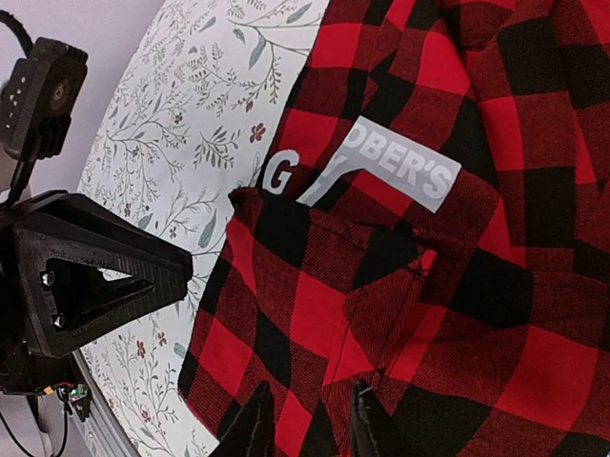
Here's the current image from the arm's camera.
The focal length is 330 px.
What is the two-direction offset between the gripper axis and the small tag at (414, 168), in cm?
right by 5.3 cm, up by 4.7 cm

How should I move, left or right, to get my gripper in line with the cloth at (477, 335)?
right

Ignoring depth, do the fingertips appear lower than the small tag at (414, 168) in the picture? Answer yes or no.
yes

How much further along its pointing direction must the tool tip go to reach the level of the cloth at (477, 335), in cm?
approximately 2.8 cm

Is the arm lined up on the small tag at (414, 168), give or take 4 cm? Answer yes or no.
no

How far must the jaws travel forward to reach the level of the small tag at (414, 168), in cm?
approximately 9.2 cm

